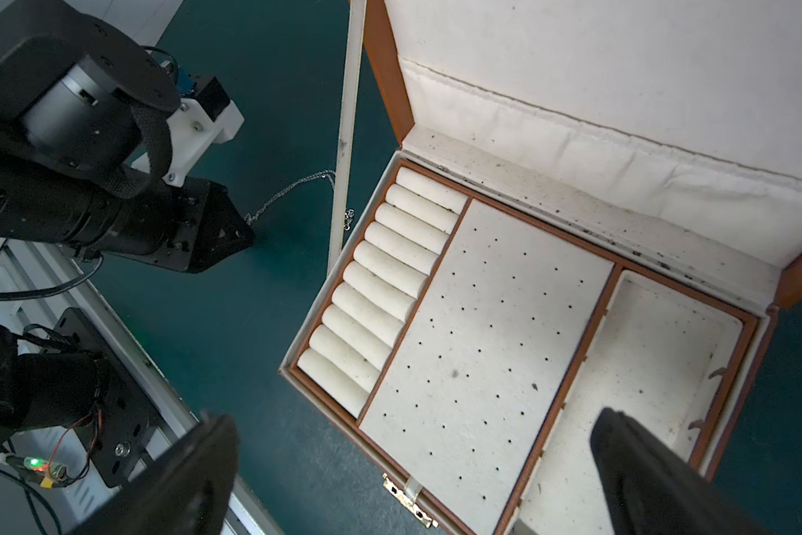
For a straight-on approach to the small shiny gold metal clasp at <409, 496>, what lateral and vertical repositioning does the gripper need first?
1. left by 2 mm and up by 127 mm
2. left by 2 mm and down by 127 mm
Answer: 2
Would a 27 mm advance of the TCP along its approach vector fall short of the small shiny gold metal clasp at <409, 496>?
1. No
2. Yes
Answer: 2
